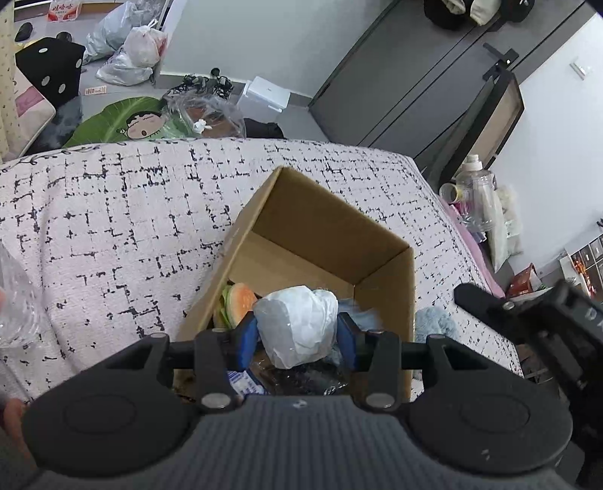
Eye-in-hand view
Where in the image do you see the cardboard box, and how far from the camera (in centimeters)?
(x=323, y=222), 26.5 cm
distance from camera to point (x=332, y=78), in centimeters? Tell me briefly.
135.0 cm or so.
